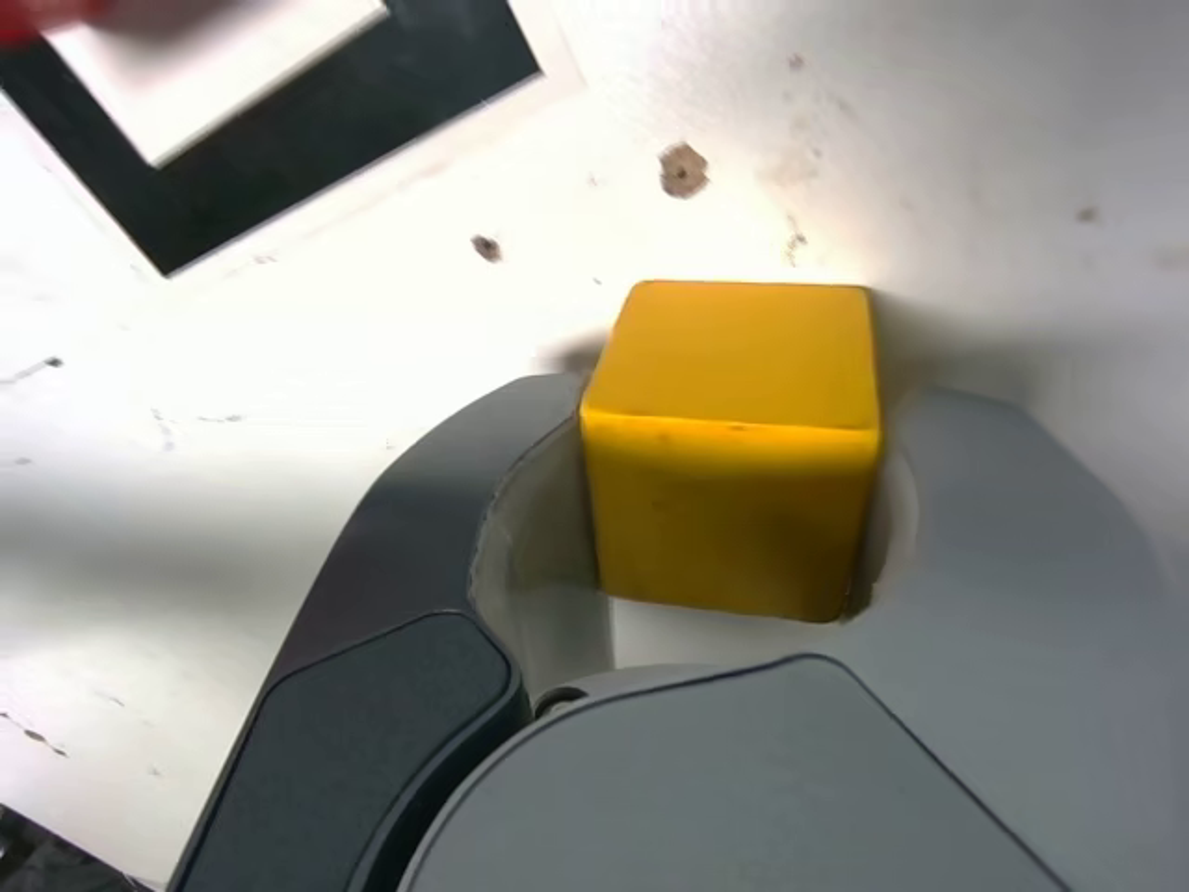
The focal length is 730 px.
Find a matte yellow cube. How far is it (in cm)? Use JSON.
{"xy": [729, 413], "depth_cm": 9.7}
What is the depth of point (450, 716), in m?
0.066
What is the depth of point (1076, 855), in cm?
4.8
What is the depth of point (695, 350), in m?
0.109
